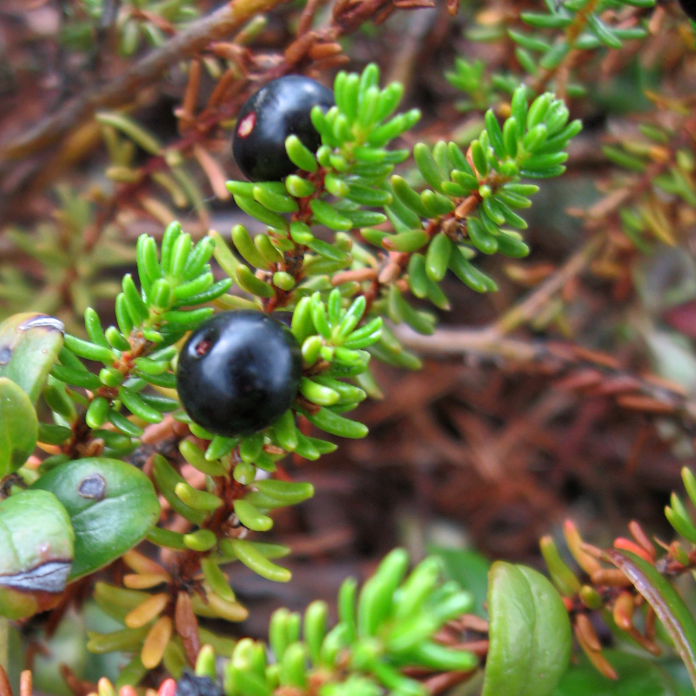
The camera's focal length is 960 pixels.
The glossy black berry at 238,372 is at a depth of 2.1 inches.
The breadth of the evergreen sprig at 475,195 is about 0.4 inches.
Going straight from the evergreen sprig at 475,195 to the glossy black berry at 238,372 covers 0.9 inches.
